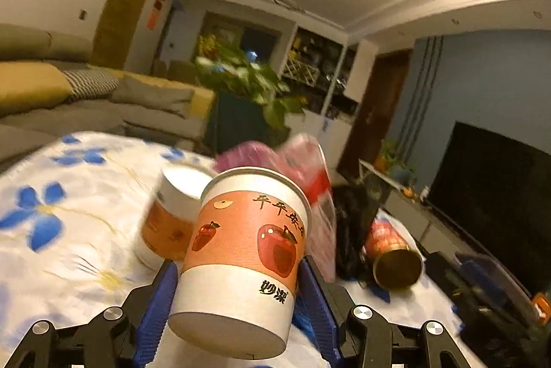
Input: In a nearest-first ordering of the potted plant @ (x=254, y=103) and the orange-and-white cup @ (x=233, y=302) by distance from the camera, would placing the orange-and-white cup @ (x=233, y=302) second be wrong or correct?
Output: wrong
Input: A scanner reads this picture one horizontal line at a time, beginning with the bottom line. Which of the potted plant @ (x=254, y=103) or the orange-and-white cup @ (x=233, y=302) does it reach first?
Output: the orange-and-white cup
